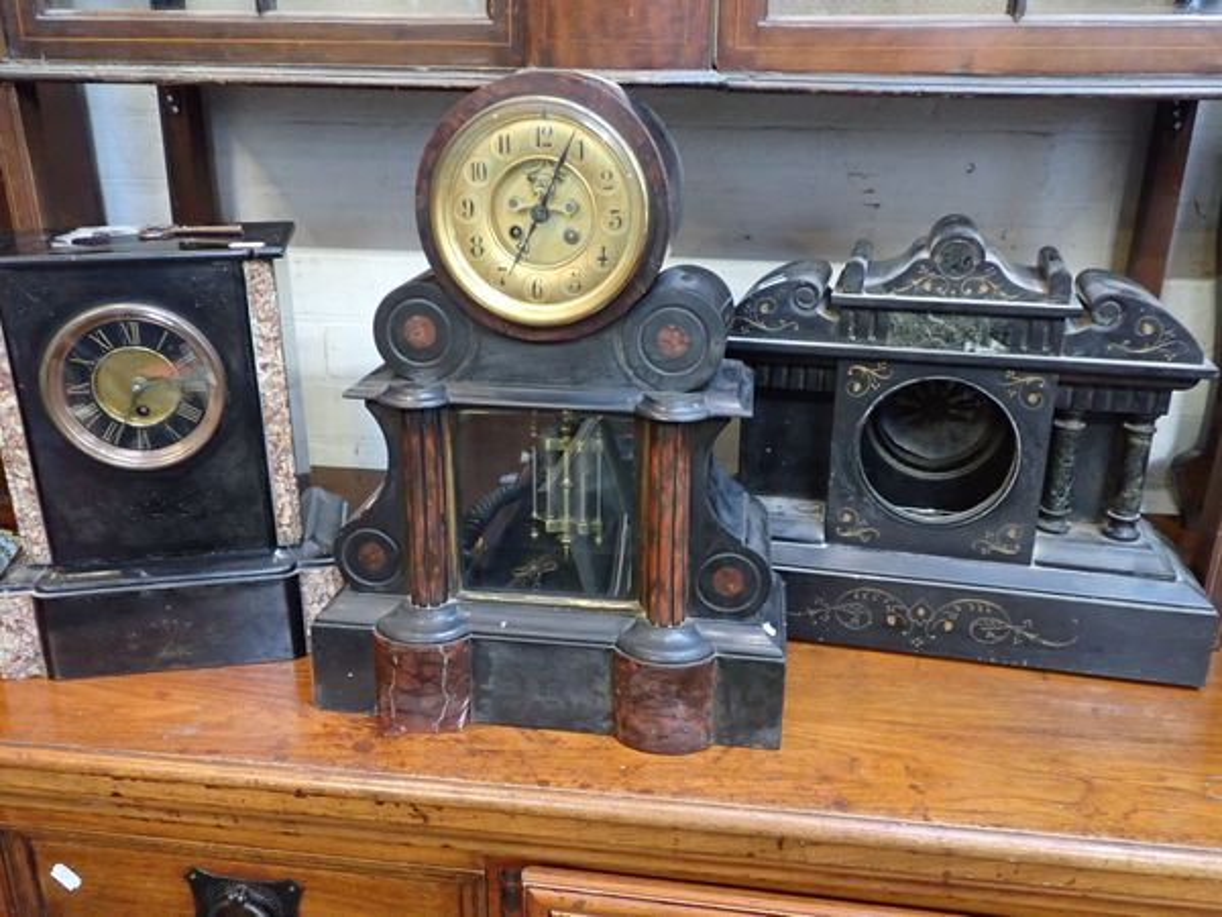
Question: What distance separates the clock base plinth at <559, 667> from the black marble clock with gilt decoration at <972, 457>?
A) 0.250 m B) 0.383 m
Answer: B)

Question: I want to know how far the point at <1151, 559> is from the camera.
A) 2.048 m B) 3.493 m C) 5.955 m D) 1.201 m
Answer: D)

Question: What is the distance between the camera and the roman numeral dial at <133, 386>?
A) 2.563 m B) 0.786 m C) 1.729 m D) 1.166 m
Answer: D)

